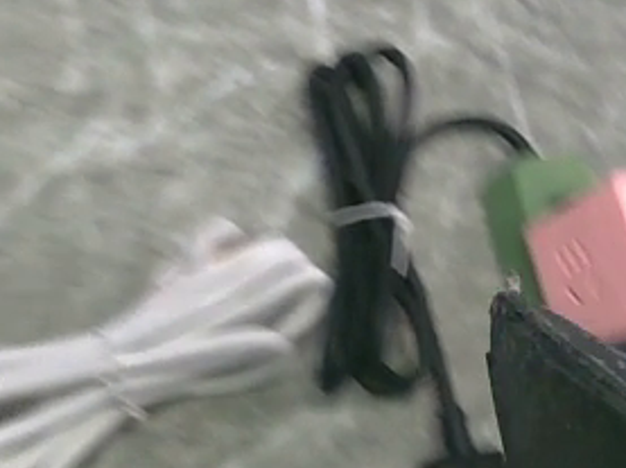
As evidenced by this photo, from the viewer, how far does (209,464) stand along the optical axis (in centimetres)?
33.9

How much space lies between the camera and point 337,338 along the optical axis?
36.3cm

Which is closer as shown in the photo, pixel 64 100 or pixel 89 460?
pixel 89 460

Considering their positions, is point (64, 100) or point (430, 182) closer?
point (64, 100)

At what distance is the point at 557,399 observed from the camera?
0.12 m

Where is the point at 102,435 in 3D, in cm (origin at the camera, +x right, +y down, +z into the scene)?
(-7.3, 7.0, 30.6)

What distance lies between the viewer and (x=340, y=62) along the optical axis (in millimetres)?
401

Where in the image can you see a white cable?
(148, 356)

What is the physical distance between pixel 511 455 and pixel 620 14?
45.7cm

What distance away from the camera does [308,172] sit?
40.4cm

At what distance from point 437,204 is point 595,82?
0.14m

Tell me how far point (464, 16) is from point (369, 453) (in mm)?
244

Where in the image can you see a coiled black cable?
(358, 231)

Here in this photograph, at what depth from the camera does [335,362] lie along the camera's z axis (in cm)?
36.0

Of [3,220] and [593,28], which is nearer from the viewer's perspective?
[3,220]

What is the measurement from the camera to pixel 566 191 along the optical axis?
42.5cm

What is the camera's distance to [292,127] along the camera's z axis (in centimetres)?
40.9

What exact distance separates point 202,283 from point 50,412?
0.223 feet

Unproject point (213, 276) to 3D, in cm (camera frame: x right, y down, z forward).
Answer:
(-3.6, 1.5, 31.9)
